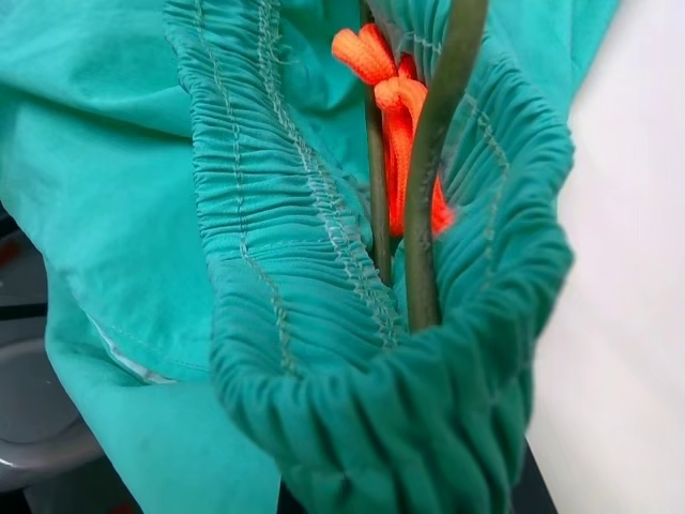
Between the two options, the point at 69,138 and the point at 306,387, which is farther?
the point at 69,138

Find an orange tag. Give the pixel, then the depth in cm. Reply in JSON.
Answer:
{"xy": [392, 75], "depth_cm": 10.1}

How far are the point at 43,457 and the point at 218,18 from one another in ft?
0.965

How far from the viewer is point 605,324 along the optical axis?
16.8cm

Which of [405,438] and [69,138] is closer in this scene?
[405,438]

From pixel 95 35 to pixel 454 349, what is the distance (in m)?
0.128

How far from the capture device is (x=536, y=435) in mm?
156

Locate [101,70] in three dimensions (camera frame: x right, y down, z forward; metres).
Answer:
(-0.067, -0.052, 0.118)

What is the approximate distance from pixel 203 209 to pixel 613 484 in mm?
173

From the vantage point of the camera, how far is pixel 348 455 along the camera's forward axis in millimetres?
63

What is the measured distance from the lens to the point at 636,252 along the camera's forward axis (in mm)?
175

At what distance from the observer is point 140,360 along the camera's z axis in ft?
0.391

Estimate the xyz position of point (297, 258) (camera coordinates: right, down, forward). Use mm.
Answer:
(-9, 0, 90)

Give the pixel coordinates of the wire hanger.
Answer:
(437, 151)

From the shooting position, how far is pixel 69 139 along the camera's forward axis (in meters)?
0.123

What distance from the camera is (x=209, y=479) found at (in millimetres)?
111

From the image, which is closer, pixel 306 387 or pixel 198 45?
pixel 306 387

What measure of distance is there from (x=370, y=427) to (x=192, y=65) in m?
0.093

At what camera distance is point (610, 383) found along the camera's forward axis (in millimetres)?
163
